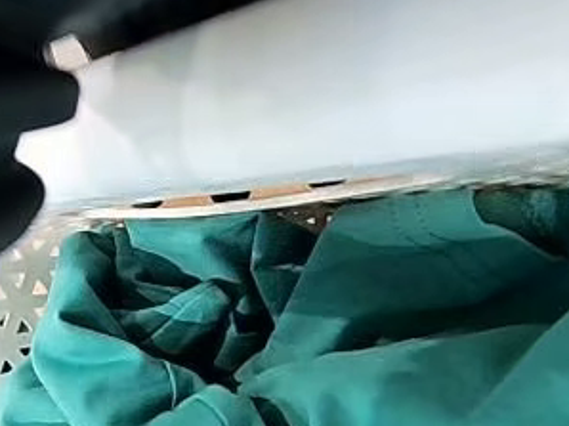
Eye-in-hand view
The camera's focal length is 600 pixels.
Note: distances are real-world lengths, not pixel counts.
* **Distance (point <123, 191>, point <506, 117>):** 6.8 cm
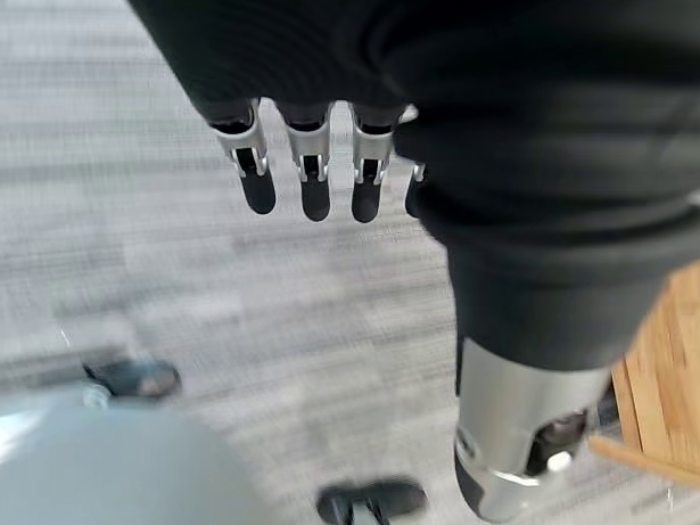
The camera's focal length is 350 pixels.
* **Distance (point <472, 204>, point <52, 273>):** 61.5 cm
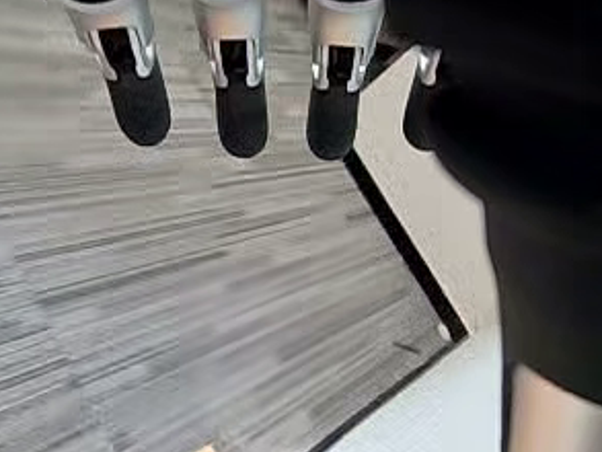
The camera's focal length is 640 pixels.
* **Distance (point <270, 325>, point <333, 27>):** 95.1 cm
